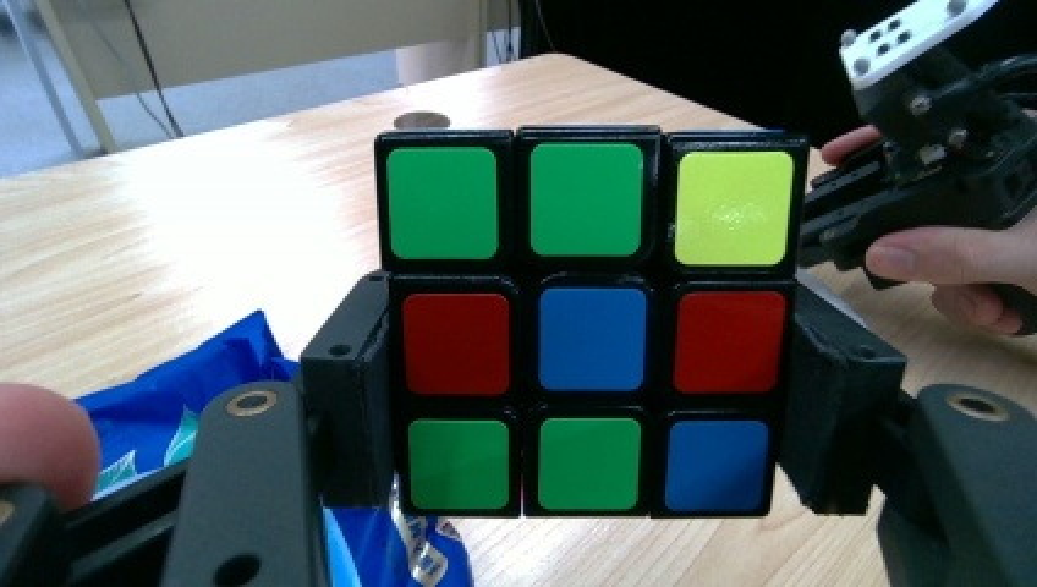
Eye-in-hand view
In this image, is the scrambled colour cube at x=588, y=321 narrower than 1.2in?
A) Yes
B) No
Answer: B) No
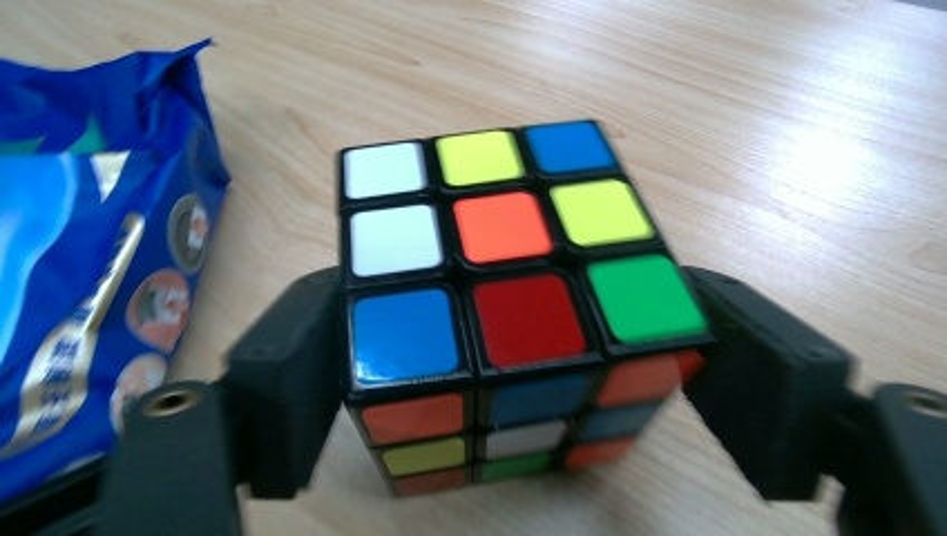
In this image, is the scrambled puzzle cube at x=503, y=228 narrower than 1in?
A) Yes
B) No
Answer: B) No
